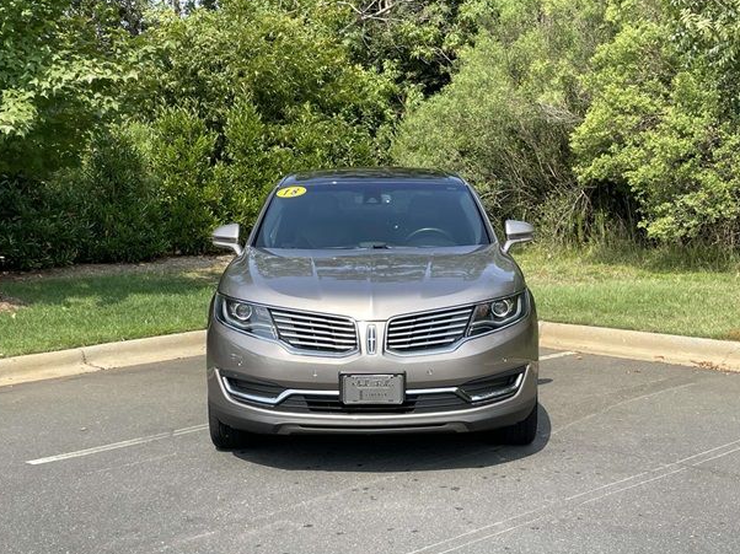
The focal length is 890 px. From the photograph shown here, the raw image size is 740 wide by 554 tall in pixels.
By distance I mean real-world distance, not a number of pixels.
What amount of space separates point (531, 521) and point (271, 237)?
2.80 meters

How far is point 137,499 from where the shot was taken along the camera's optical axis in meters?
4.67

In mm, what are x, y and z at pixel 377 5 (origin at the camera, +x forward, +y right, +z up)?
(24463, 219, 7447)

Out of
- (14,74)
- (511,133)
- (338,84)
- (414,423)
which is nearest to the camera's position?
(414,423)

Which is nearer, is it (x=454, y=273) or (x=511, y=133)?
(x=454, y=273)

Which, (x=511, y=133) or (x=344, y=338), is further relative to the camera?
(x=511, y=133)

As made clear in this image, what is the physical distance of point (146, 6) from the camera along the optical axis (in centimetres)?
2856

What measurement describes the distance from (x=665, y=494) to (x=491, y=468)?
3.11ft

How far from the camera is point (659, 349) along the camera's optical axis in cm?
821

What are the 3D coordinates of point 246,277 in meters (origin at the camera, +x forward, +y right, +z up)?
(5.30, -0.73, 0.00)

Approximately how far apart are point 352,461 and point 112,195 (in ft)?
35.3

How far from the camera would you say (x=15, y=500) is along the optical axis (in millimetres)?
4701

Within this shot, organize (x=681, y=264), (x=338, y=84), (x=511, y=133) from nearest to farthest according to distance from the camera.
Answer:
(x=681, y=264) < (x=511, y=133) < (x=338, y=84)

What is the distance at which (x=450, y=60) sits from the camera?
75.5 feet

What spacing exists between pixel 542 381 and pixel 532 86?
8.95 metres

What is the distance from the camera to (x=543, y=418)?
6122mm

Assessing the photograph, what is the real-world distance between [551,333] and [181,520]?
5513 mm

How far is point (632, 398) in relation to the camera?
664 cm

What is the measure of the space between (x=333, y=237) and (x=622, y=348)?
370cm

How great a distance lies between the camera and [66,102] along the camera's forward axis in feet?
32.7

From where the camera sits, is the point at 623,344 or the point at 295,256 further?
the point at 623,344

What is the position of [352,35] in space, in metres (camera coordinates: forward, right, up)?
(22.75, -0.45, 6.17)

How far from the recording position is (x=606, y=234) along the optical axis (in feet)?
51.1
